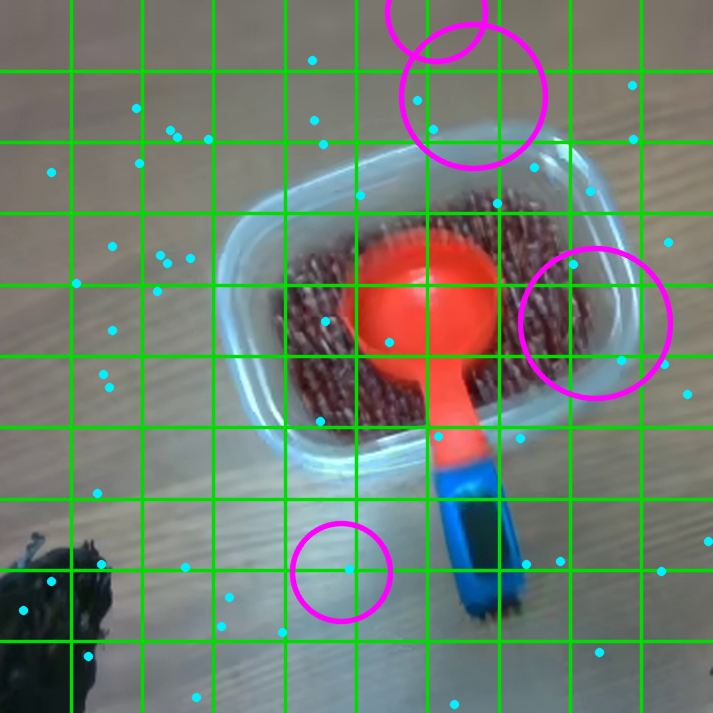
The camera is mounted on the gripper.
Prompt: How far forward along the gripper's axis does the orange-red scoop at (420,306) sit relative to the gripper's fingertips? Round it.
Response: 20 cm.

